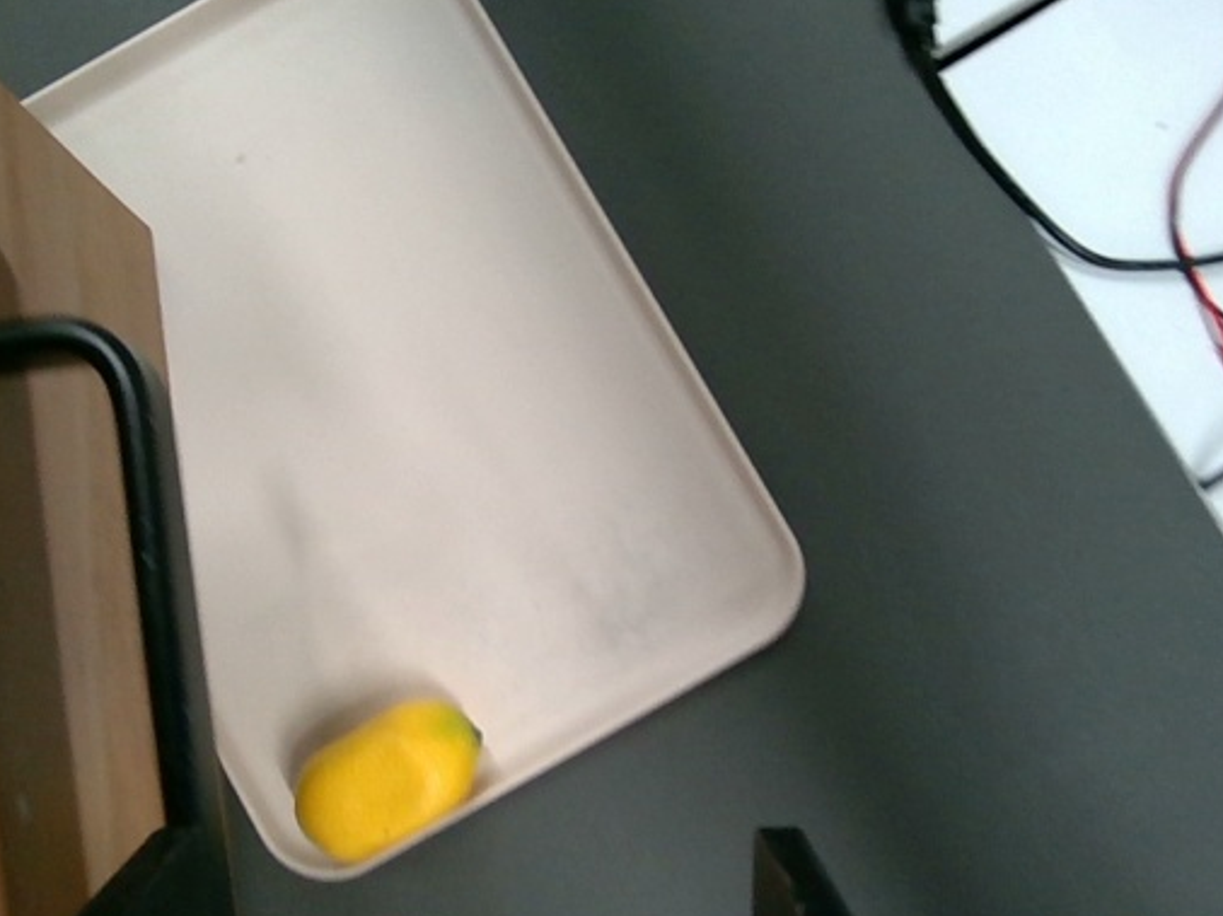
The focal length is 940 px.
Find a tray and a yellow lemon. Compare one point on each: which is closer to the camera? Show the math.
Tray: pixel (472, 487), depth: about 42.3 cm
Yellow lemon: pixel (390, 777), depth: about 37.6 cm
Compare the depths: 37.6 < 42.3
Closer: yellow lemon
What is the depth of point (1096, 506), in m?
0.42
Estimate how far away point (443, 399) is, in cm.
42.5
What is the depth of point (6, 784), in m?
0.15
